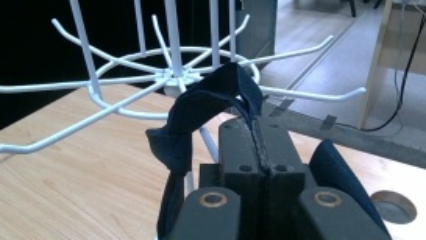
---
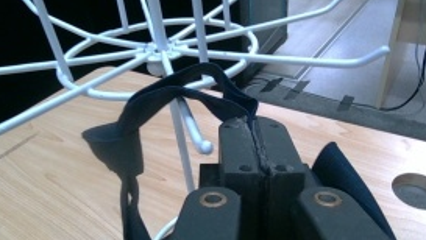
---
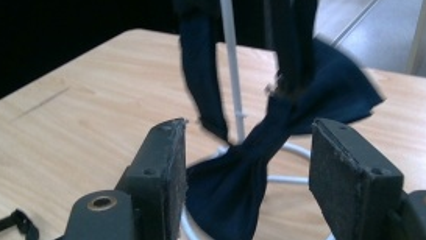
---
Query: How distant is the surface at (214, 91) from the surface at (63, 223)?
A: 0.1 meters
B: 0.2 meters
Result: B
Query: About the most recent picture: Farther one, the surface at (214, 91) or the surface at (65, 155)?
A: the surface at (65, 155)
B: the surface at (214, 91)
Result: A
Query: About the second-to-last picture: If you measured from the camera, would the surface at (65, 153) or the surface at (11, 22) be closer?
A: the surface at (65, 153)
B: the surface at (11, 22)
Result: A
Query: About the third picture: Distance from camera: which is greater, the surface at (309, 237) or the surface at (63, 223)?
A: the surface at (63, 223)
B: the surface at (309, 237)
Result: A
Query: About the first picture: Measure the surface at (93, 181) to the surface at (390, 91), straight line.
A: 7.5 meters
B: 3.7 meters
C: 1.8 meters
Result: C
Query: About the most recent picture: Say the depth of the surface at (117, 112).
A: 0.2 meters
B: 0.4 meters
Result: B
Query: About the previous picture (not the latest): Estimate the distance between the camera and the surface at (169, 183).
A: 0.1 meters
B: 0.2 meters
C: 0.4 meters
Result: C
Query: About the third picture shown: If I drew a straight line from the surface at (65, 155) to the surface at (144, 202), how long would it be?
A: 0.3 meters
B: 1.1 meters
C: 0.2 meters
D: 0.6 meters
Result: A
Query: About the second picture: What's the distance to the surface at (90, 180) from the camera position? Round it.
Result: 0.4 meters
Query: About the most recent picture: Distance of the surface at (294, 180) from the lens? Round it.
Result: 0.3 meters
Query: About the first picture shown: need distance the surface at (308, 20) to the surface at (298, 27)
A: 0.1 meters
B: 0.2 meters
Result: B
